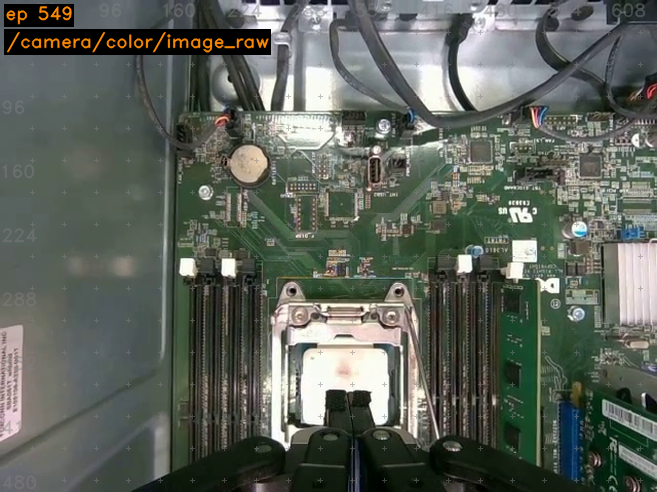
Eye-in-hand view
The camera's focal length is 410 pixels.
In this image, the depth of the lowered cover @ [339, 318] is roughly 207 mm.
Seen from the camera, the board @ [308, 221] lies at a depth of 215 mm.
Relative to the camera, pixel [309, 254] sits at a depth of 214 mm.
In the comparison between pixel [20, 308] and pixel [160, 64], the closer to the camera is pixel [20, 308].
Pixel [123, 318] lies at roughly 169 mm from the camera.
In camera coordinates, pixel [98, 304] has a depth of 151 mm.
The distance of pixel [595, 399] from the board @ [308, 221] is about 161 mm.
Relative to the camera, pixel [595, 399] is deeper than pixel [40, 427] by 65 mm.
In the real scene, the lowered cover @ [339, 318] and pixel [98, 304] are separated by 108 mm, point to point.
